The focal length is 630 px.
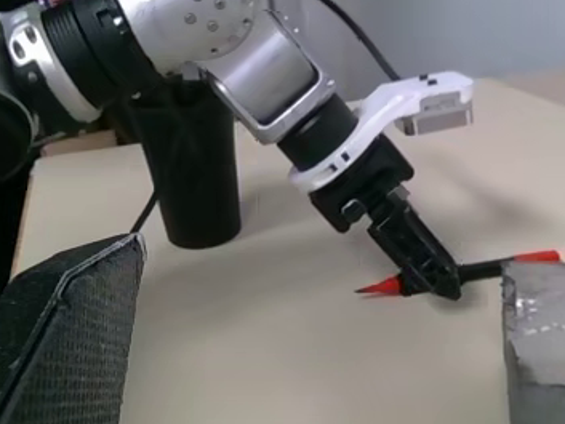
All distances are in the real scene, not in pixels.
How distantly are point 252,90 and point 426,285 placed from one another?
0.161 meters

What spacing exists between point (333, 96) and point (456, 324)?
0.508 ft

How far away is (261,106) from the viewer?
37.2 centimetres

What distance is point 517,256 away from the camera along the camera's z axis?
1.362 feet

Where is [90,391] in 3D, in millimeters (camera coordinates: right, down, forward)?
(-23, 21, 76)

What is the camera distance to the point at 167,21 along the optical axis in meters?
0.331

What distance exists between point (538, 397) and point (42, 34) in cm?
30.0

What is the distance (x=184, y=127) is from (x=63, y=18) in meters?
0.127

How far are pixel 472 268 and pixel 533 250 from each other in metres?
0.056

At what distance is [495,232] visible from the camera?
45.9cm

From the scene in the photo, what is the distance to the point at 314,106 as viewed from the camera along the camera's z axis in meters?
0.376

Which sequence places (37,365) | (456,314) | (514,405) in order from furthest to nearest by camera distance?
(456,314) > (514,405) > (37,365)

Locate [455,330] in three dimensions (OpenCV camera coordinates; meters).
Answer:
(0.101, 0.069, 0.364)

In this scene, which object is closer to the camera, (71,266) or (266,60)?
(71,266)

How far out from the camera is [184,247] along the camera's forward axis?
49.7cm

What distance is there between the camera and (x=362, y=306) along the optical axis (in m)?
0.399

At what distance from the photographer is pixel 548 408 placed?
273 mm

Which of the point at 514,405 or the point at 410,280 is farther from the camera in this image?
the point at 410,280

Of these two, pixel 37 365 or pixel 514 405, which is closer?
pixel 37 365

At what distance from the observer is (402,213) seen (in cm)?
39.1

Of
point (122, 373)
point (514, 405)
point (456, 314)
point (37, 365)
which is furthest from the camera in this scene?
point (456, 314)

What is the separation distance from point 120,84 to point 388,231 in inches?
7.07

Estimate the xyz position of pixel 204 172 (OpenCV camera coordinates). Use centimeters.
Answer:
(-5.7, -2.9, 46.5)
